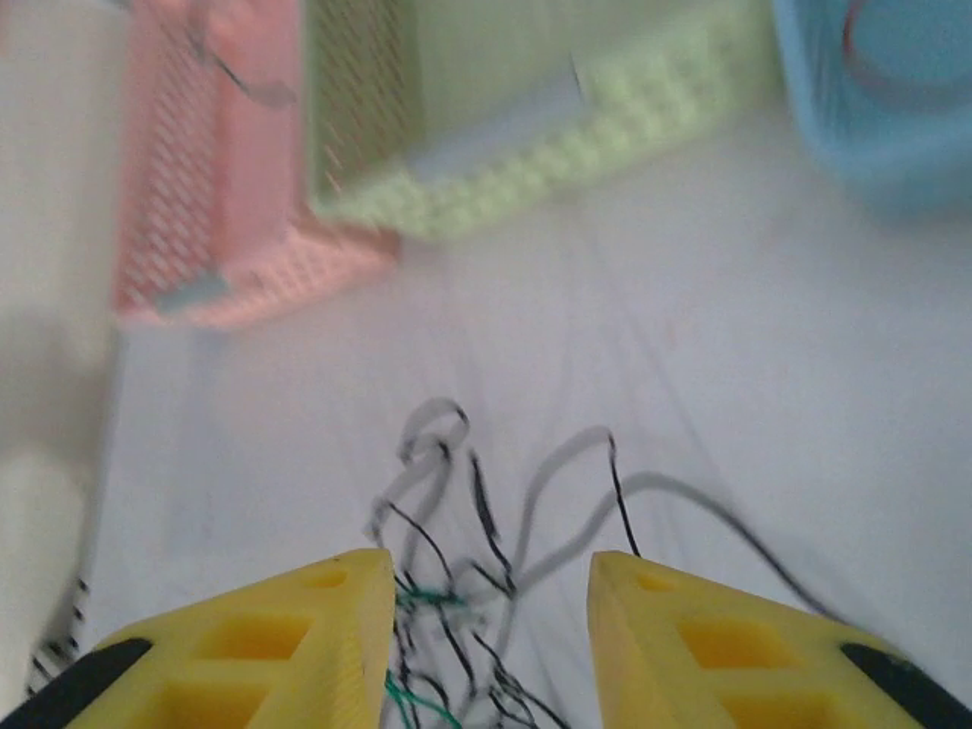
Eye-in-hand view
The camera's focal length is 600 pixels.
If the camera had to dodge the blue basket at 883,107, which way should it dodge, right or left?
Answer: Left.
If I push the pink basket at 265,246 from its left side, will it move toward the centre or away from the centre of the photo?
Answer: Toward the centre.
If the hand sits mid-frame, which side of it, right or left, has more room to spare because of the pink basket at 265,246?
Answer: Right.
